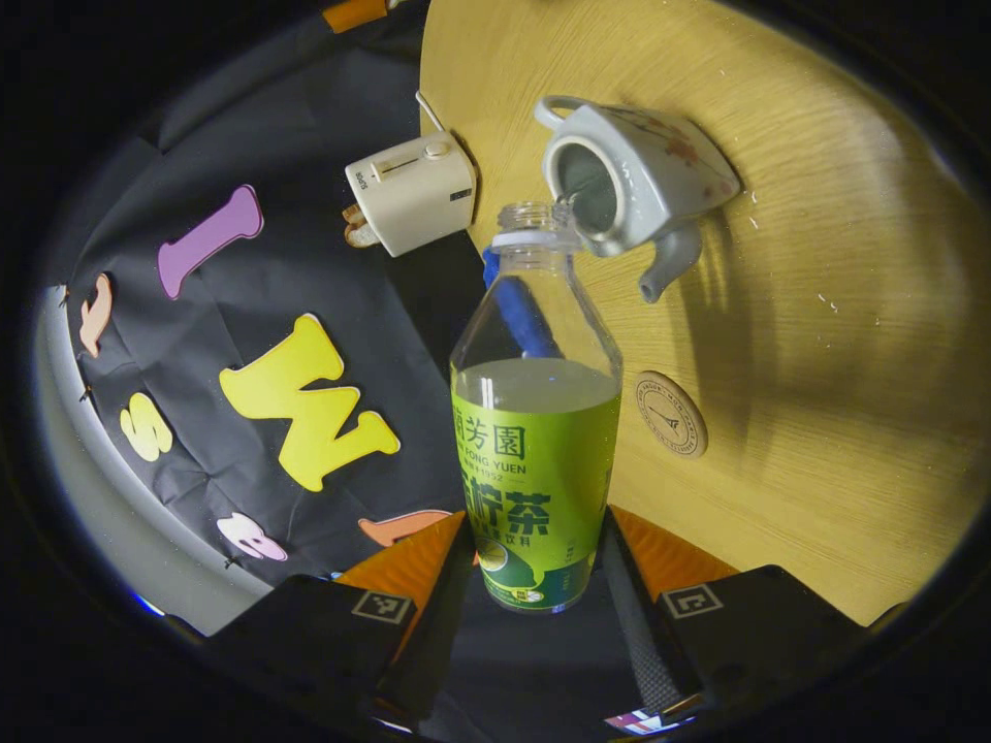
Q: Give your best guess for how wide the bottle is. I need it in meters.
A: 0.051 meters
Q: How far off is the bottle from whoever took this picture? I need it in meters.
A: 0.093 meters
